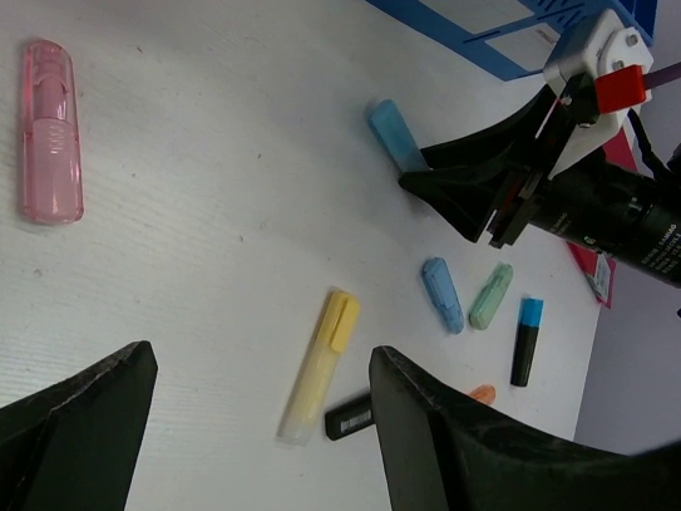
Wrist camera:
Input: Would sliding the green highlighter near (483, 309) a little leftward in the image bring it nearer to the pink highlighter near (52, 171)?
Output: Yes
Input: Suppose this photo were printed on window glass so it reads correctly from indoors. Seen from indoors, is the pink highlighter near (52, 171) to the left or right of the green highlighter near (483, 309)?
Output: Left
